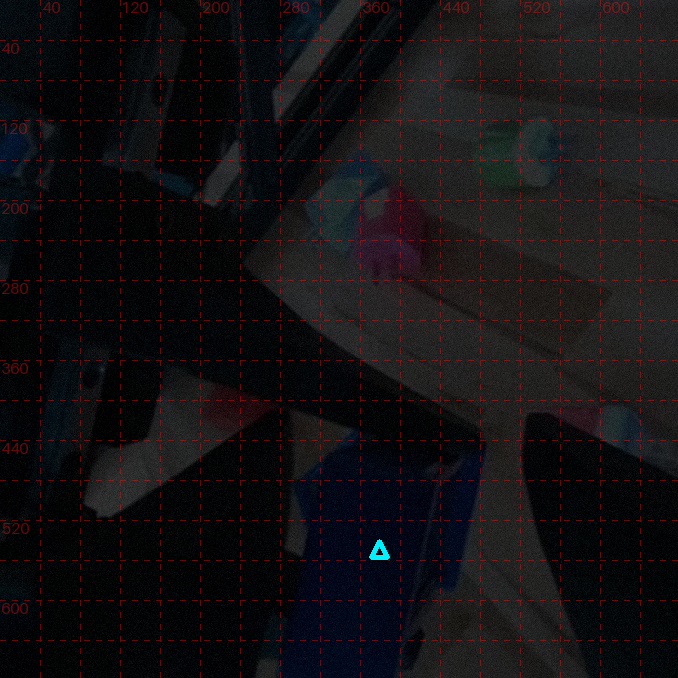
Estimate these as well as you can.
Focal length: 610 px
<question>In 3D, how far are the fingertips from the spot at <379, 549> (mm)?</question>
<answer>23 mm</answer>
